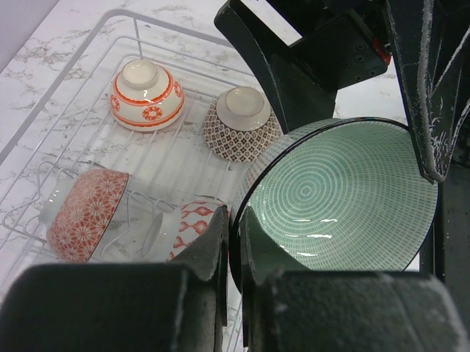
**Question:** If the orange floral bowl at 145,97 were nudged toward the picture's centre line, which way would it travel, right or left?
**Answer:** right

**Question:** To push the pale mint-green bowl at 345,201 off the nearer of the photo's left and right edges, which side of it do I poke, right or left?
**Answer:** left

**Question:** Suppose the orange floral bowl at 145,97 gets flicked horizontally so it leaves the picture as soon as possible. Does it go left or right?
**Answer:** left

